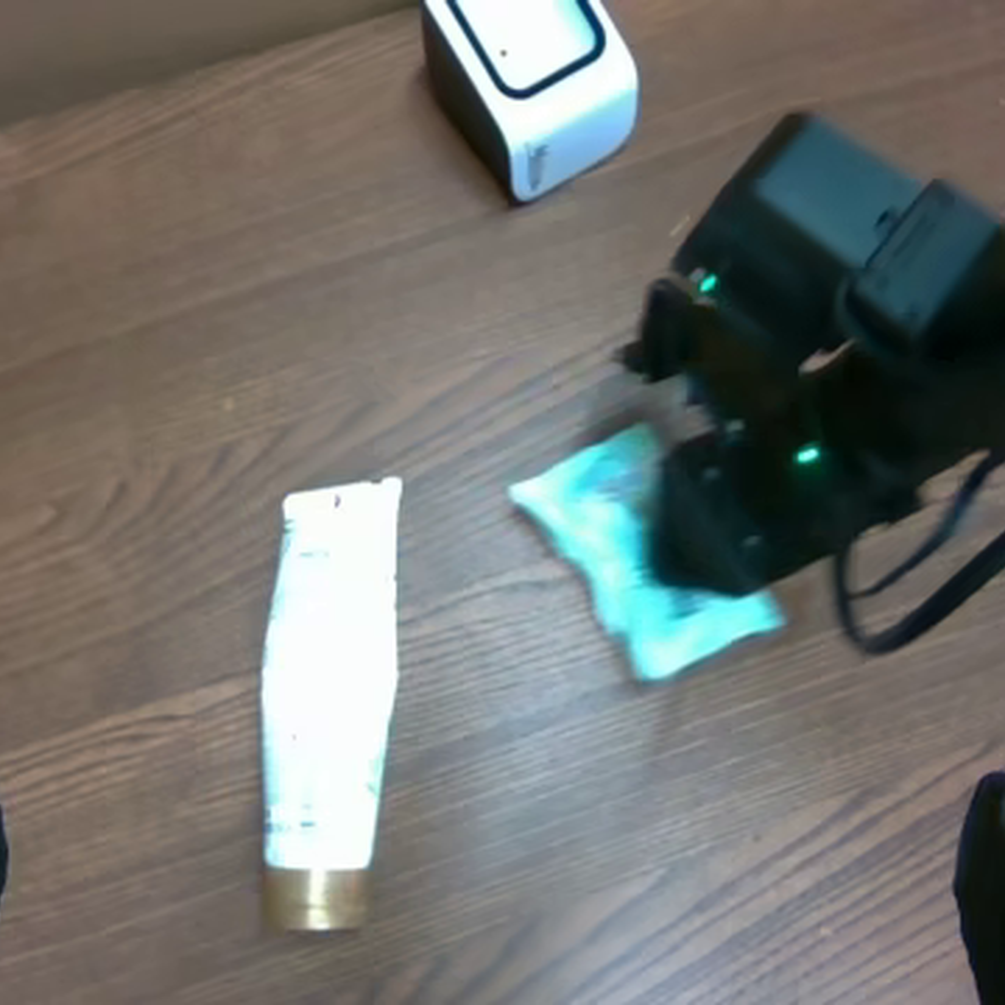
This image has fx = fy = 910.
Input: Before the grasp: does the white tube fit within a 20 mm grip aperture? Answer yes or no.
Output: no
Input: From where this photo was taken, how far away is the teal packet, in millimeters?
Output: 497 mm
Input: Give me the depth of the white tube. Measure in millimeters.
Output: 446 mm
Input: Figure out the length of the white tube. Measure in millimeters.
Output: 213 mm
